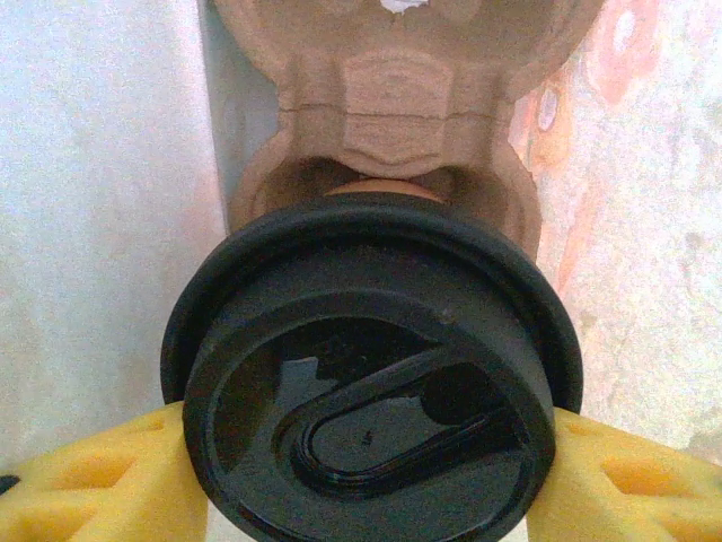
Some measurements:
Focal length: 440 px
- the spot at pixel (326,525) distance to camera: 9cm.
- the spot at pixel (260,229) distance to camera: 8cm.
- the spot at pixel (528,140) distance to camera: 17cm.
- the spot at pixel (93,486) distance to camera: 7cm.
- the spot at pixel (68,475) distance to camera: 7cm.
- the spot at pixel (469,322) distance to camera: 7cm.
